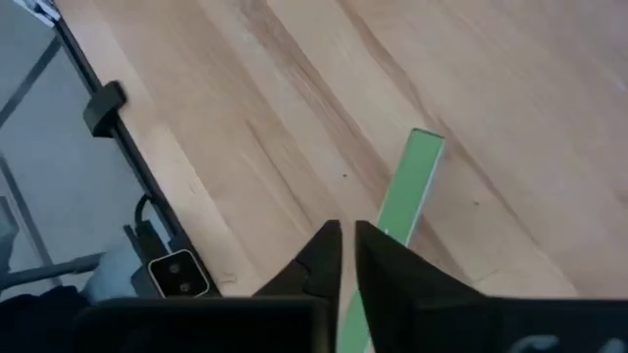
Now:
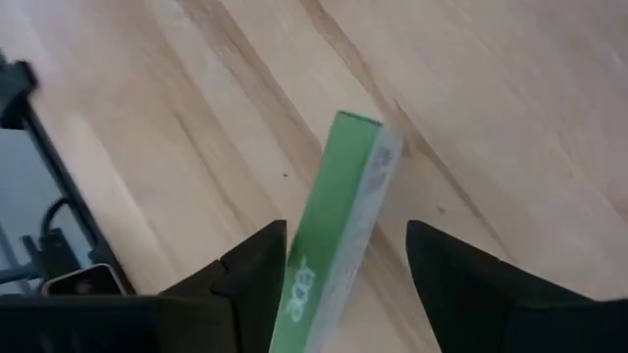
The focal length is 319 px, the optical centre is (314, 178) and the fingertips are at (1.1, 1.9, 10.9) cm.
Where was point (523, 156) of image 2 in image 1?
[542, 158]
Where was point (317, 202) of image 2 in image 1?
[391, 203]
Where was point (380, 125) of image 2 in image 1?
[443, 138]
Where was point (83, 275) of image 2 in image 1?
[173, 258]
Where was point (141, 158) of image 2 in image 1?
[217, 162]
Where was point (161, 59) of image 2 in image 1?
[237, 80]
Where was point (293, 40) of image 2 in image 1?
[351, 64]
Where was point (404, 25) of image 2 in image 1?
[443, 51]
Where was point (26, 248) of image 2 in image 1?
[126, 234]
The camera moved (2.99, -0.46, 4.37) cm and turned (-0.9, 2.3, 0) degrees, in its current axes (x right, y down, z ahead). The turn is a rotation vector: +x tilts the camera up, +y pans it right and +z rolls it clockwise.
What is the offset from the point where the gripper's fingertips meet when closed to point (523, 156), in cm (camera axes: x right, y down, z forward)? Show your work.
In image 1: (542, 158)
Lens distortion: small
Without the rotation = (542, 158) rotated by (0.9, -2.3, 0) degrees = (523, 154)
Shift in y = 154 - 156 = -2 px, too small to triangulate
Depth by eye ≈ 15.3 cm
Right of the camera = (x - centre x) × depth / focal length = (523 - 314) × 15.3 / 319 = 10.0 cm
Down from the camera = (y - centre y) × depth / focal length = (156 - 178) × 15.3 / 319 = -1.1 cm
From the fingertips = (right, down, depth) - fingertips = (10.0, -1.1, 15.3) - (1.1, 1.9, 10.9) = (8.9, -3.0, 4.4) cm
Between the fingers? no
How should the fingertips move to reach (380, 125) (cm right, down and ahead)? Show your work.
In image 1: (443, 138)
Lens distortion: small
Without the rotation = (443, 138) rotated by (0.9, -2.3, 0) degrees = (429, 134)
Shift in x = 429 - 380 = 49 px
Pixels from centre = 429 - 314 = 115 px
Depth = (focal length × move right - pixels from centre × move ahead) / shift = (319 × 2.99 - 115 × 4.37) / 49 = (953.81 - 502.55) / 49 = 451.26 / 49 = 9.2 cm
Right of the camera = (x - centre x) × depth / focal length = (380 - 314) × 9.2 / 319 = 1.9 cm
Down from the camera = (y - centre y) × depth / focal length = (125 - 178) × 9.2 / 319 = -1.5 cm
From the fingertips = (right, down, depth) - fingertips = (1.9, -1.5, 9.2) - (1.1, 1.9, 10.9) = (0.8, -3.4, -1.7) cm
Between the fingers? no
